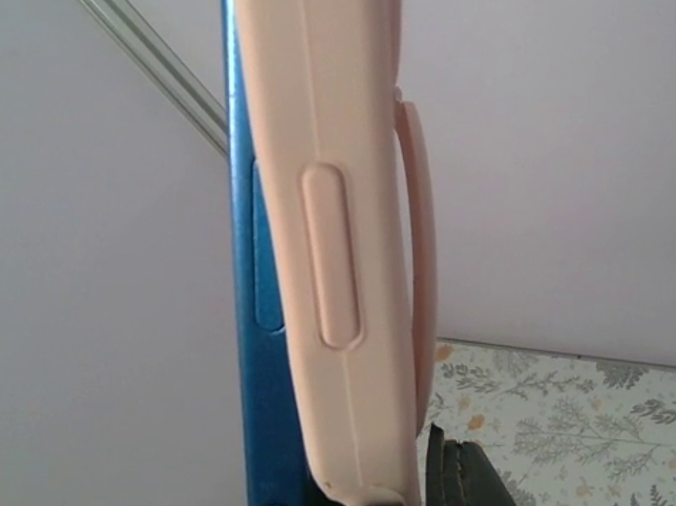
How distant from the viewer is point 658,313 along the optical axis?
21.06 inches

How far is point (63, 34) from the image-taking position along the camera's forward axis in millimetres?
652

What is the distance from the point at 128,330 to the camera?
68.5 cm

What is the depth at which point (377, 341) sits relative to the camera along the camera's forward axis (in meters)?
0.06

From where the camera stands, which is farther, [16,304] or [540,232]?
[16,304]

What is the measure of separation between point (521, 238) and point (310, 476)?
537 mm

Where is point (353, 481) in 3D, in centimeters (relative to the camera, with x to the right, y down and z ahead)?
(0.2, 2.5, 6.5)

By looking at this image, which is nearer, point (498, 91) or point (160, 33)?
point (498, 91)

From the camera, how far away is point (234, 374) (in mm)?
754

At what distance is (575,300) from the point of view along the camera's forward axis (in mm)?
600

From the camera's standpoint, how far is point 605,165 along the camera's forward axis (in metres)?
0.44

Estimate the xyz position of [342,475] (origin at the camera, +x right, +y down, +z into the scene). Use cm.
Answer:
(0.1, 2.4, 6.5)

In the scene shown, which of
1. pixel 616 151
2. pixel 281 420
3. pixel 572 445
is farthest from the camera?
pixel 572 445

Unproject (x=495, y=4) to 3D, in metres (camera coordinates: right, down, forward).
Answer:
(0.105, -0.164, 0.397)

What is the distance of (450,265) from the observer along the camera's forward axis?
69.0cm

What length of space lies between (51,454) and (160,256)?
227 mm

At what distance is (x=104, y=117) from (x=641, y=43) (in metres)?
0.54

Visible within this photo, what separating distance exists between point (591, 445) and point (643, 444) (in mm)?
52

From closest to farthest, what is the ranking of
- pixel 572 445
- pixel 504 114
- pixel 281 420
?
pixel 281 420 → pixel 504 114 → pixel 572 445

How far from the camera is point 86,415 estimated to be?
0.66m

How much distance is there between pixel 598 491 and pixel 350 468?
0.57 m

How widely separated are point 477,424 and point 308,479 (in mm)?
668

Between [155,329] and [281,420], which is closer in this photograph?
[281,420]
